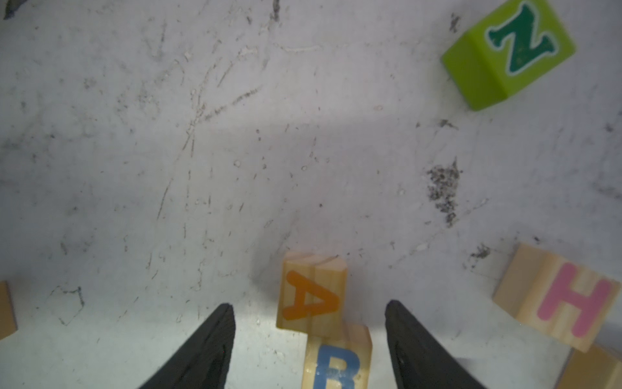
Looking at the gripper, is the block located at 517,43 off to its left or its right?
right
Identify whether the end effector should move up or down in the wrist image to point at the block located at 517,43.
up
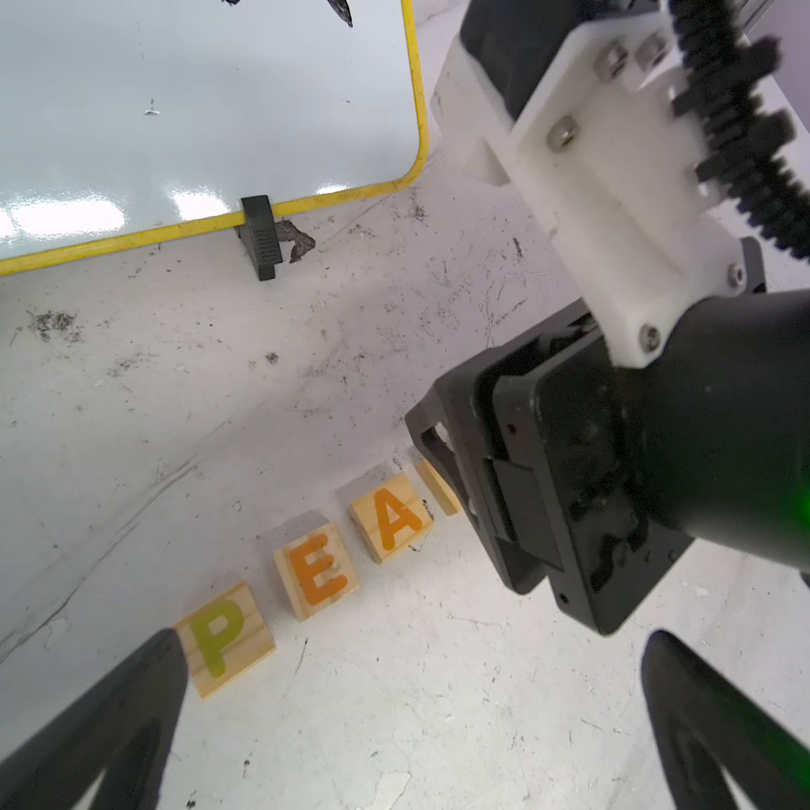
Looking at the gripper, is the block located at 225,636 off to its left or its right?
left
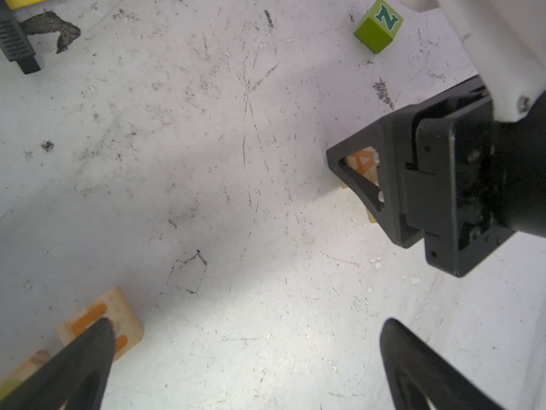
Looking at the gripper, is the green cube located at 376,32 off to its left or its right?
right
